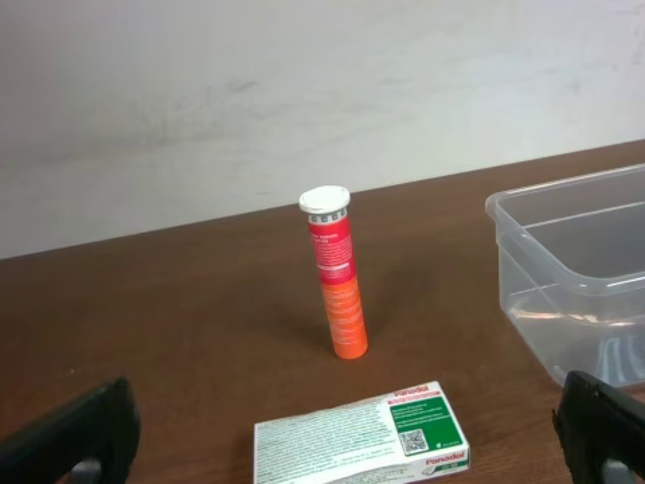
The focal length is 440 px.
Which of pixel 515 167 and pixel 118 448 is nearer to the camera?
pixel 118 448

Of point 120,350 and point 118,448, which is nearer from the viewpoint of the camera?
point 118,448

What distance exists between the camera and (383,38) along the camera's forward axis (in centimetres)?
55.1

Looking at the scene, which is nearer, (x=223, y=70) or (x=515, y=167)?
(x=223, y=70)

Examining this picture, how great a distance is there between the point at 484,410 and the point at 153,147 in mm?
514

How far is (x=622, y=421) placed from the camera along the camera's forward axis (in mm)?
70

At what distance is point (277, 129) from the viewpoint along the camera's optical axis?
595 millimetres

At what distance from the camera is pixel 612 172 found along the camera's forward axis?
1.084ft

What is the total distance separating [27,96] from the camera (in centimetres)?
55.8

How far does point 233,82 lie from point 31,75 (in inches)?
9.38

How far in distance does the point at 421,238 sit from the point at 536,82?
302 mm

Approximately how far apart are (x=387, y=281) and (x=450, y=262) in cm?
6.9

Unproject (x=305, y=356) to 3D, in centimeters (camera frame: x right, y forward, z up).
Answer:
(-1.3, 36.1, -9.5)

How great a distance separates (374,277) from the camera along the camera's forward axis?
44.3cm

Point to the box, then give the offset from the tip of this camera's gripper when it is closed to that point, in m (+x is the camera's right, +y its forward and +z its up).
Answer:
[351,438], offset (0.011, 0.156, -0.080)

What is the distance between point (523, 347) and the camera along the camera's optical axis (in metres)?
0.322

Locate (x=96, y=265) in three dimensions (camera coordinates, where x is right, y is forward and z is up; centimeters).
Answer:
(-28.9, 57.7, -3.0)

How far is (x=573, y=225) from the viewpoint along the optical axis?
13.63 inches
